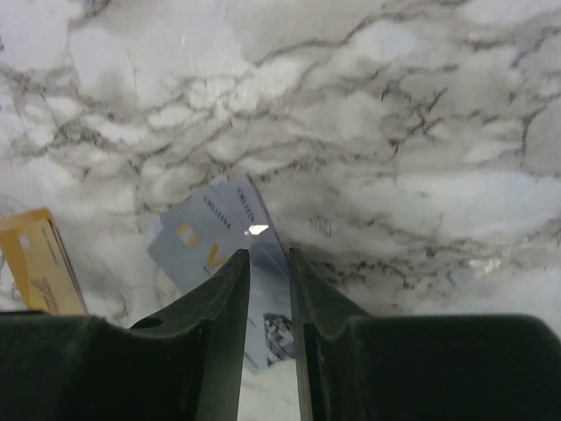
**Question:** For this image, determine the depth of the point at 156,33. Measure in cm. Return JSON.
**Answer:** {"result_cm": 14.9}

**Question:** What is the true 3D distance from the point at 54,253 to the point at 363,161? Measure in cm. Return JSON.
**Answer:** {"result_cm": 19.0}

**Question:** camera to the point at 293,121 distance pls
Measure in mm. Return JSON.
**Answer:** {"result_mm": 138}

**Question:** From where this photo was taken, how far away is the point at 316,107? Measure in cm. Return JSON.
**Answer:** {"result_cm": 13.4}

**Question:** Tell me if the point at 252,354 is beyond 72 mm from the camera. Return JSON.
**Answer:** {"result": true}

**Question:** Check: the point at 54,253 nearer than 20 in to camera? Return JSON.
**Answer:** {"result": true}

